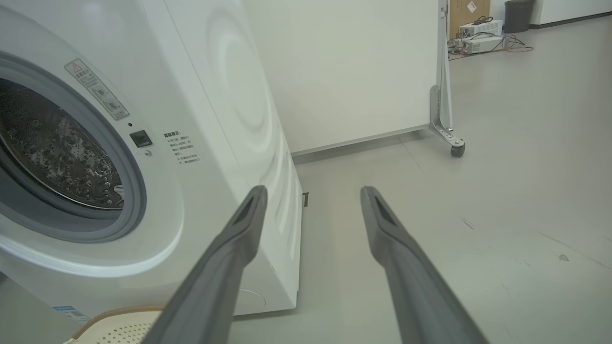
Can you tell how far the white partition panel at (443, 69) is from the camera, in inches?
The depth is 35.4 inches.
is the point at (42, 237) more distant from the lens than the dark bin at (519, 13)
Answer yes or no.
no
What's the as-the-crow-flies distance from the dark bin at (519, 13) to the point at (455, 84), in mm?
I'd say 1982 millimetres.
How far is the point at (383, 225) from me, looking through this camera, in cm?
Around 8.6 centimetres.
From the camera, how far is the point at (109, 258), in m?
Maybe 0.429 metres.
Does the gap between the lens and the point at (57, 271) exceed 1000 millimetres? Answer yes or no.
no
